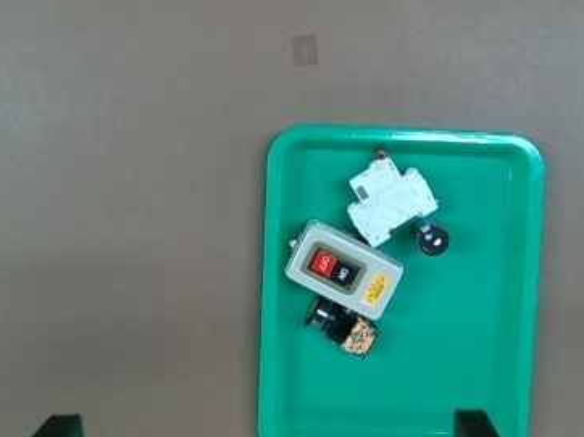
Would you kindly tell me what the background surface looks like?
It is a plain greyish-brown surface.

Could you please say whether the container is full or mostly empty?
Mostly empty

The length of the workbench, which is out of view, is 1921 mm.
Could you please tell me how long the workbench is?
The workbench is 1921 mm long.

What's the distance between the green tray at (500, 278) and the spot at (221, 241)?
280 millimeters

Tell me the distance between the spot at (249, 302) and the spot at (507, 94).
327 millimeters

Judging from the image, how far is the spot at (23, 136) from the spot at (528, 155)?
489 millimeters

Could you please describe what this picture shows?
A green tray holds a few electrical parts, including a grey box with red and black OFF and ON buttons, a white module and some black round-ended pieces.

